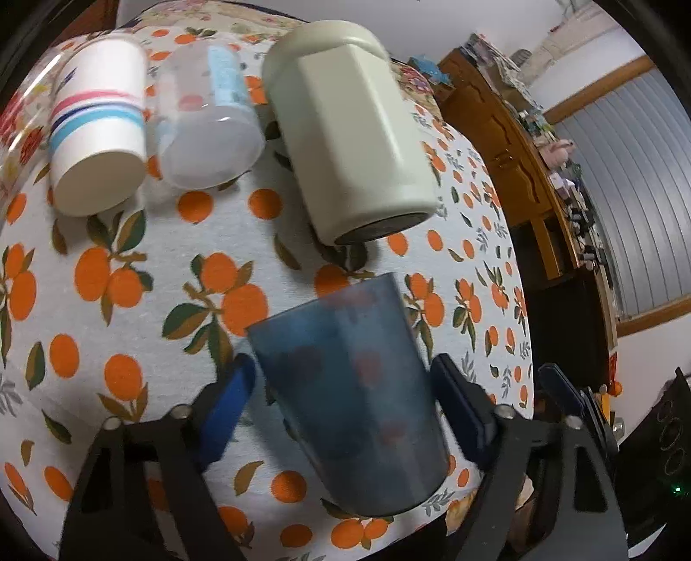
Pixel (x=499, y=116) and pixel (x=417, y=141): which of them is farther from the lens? I'd go with pixel (x=499, y=116).
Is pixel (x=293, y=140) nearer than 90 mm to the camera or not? No.
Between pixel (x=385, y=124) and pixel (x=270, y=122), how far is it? Straight line: 105 mm.
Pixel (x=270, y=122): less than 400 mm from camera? Yes.
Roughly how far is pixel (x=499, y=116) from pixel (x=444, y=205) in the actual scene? Just about 1536 mm.
